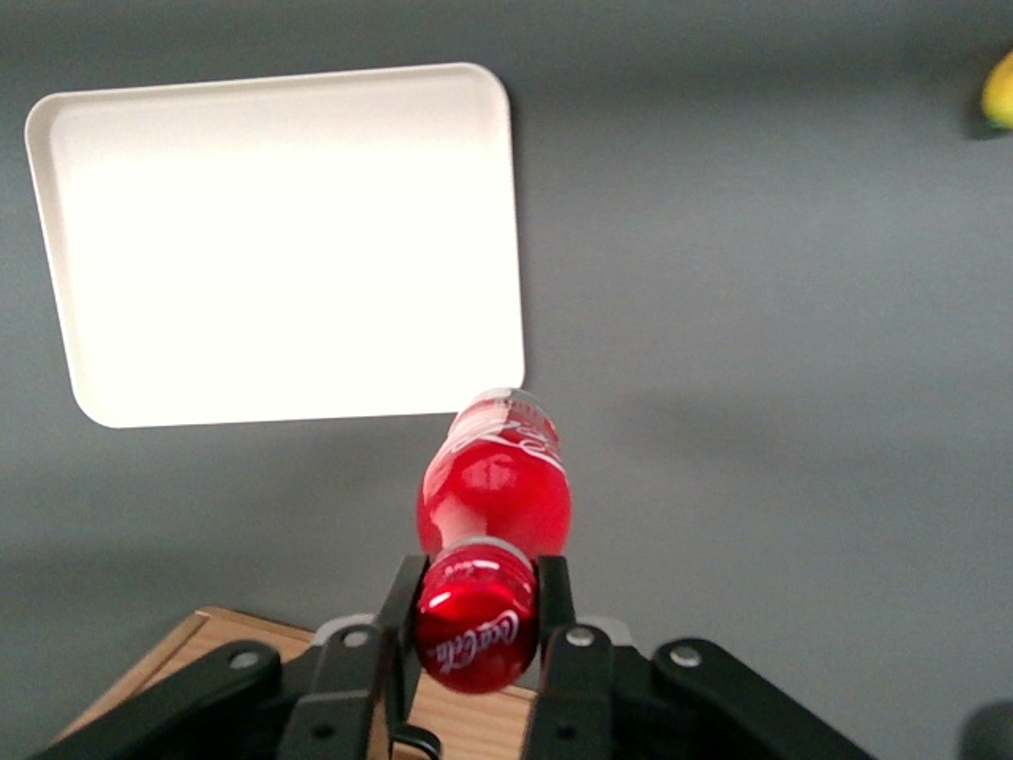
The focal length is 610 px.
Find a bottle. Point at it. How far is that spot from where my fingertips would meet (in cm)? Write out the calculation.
Where the fingertips would meet: at (475, 590), depth ~ 15.5 cm
Bottle: at (494, 491), depth ~ 17.9 cm
Forward = object depth - fingertip depth = 17.9 - 15.5 = 2.4 cm
Right of the fingertips ~ 0.4 cm
Down from the fingertips ~ -2.1 cm
Straight-line distance = sqrt(forward**2 + right**2 + down**2) = sqrt(2.4**2 + 0.4**2 + (-2.1)**2) = 3.2 cm
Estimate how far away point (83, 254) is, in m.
0.496
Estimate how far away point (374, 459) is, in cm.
52.0
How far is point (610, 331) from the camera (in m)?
0.494
